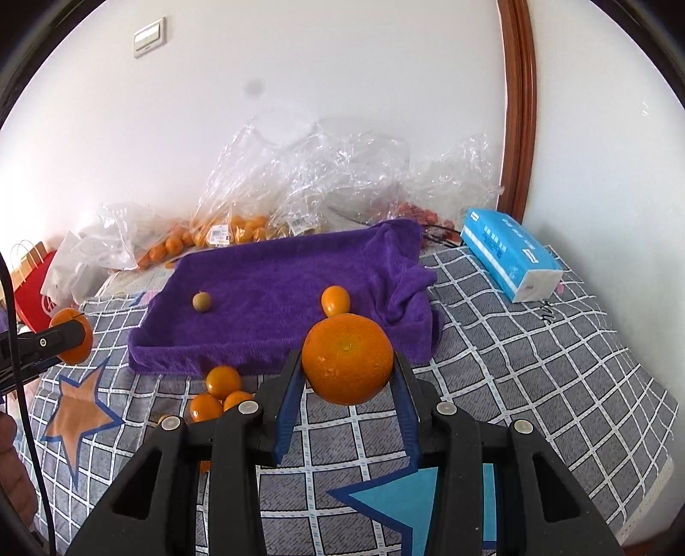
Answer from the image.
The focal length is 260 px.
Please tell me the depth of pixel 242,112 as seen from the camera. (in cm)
roughly 40cm

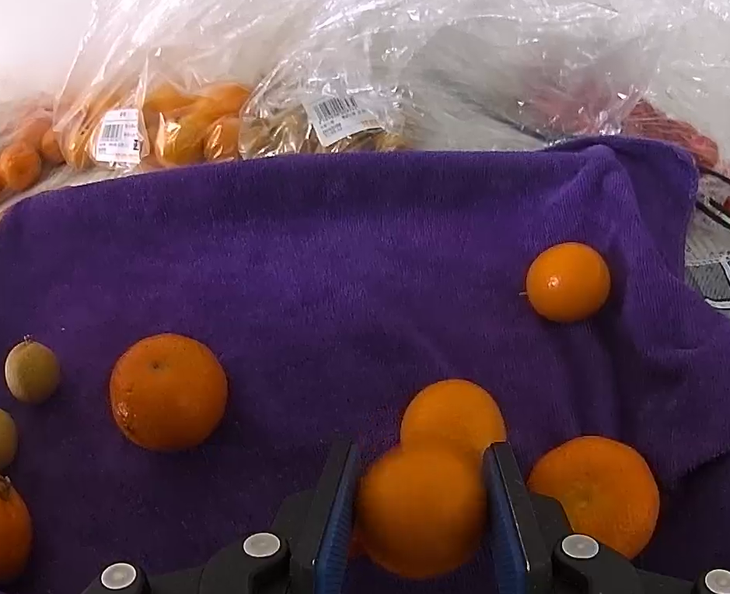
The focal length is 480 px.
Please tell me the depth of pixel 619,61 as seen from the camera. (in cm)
roughly 20cm

